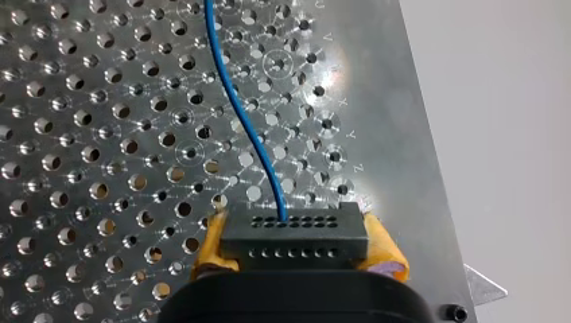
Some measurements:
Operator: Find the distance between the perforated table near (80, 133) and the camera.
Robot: It's roughly 21.8 cm from the lens.
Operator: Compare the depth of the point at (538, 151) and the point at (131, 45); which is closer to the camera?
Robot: The point at (131, 45), I think.
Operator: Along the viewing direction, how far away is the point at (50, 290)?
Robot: About 21.0 cm.
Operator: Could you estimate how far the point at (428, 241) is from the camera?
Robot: The camera is 24.1 cm from the point at (428, 241).
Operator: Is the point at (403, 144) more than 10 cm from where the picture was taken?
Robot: yes
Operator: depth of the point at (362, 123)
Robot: 24.0 cm from the camera.
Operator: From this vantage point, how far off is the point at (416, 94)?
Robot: Roughly 24.6 cm.
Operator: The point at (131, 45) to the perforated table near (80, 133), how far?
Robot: Just about 5.6 cm.
